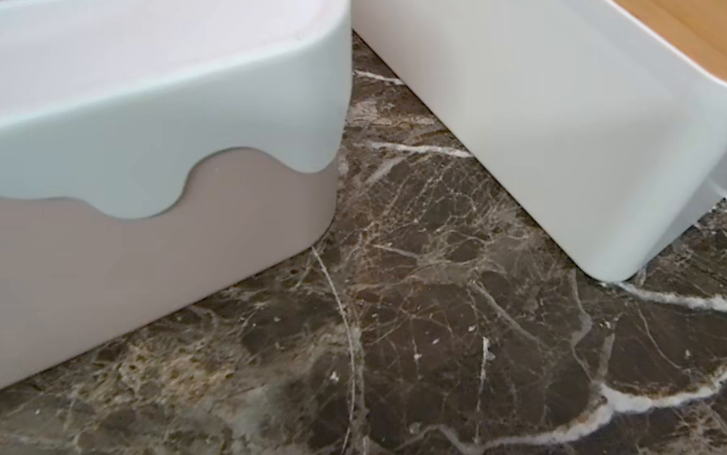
Euclidean distance the point at column 337, row 315 to the drip box at column 9, row 59 (m) = 0.11
the point at column 531, row 122 to the point at column 230, row 388 dist (m) = 0.13
range offset the point at column 545, row 6 behind the drip box at column 9, row 59 (m) = 0.03
distance from camera to the point at column 531, row 122 (m) = 0.19
